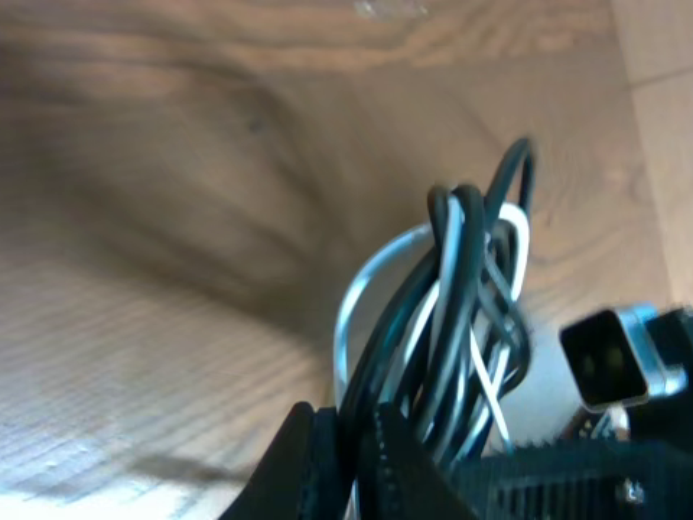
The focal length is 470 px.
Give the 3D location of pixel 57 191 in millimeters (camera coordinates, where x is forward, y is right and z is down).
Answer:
(202, -126, -30)

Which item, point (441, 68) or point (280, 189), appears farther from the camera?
point (441, 68)

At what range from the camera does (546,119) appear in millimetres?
508

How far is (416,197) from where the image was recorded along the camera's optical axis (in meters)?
0.357

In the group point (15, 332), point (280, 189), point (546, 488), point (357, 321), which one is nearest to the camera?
point (546, 488)

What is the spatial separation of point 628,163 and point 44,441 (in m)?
0.740

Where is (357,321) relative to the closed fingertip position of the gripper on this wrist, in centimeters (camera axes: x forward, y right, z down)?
(21.2, 0.8, 0.6)

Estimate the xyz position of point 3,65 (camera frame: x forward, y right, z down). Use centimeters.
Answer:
(19.3, -14.3, -8.1)

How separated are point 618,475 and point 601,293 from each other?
1.504 feet

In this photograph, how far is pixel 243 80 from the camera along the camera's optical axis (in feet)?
0.875

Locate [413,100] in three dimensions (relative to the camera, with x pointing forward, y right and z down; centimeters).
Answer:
(36.4, 5.2, -12.4)

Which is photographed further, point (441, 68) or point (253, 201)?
point (441, 68)

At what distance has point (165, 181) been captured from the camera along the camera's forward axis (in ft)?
0.766

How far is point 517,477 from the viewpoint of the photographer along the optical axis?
0.160 meters

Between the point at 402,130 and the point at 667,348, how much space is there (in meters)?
0.226

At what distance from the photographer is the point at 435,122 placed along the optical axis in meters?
0.379

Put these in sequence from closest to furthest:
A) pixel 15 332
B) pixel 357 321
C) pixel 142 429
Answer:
1. pixel 15 332
2. pixel 142 429
3. pixel 357 321

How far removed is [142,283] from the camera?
223 mm

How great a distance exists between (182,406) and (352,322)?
0.117 m

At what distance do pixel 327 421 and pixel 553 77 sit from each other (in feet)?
1.824

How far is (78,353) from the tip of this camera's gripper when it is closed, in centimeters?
15.8

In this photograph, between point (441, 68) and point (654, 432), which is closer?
point (654, 432)

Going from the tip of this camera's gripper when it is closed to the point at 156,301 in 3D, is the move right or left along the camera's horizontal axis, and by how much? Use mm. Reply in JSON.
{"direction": "left", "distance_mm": 91}

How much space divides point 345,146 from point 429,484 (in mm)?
273

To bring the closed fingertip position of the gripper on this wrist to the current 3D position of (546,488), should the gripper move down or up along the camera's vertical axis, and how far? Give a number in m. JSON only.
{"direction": "down", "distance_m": 0.044}

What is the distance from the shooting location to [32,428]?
19.0cm

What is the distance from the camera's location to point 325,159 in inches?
11.89
